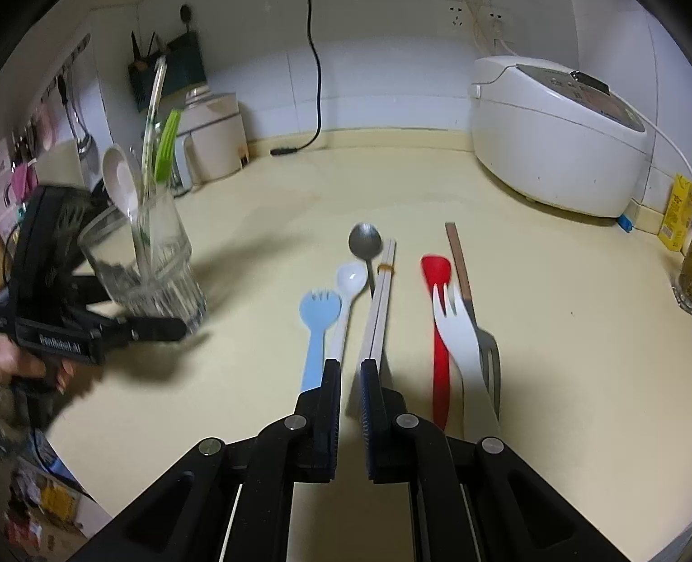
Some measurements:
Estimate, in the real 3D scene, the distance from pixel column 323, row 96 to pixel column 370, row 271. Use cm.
Roughly 50 cm in a straight line.
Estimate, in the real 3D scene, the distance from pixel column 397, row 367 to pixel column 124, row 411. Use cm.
Roughly 20 cm in a straight line.
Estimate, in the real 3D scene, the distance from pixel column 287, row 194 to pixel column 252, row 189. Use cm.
Roughly 9 cm in a straight line.
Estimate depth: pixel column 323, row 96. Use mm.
Looks like 521 mm.
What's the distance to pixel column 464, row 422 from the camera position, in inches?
5 in from the camera.
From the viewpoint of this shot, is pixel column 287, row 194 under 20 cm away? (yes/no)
No
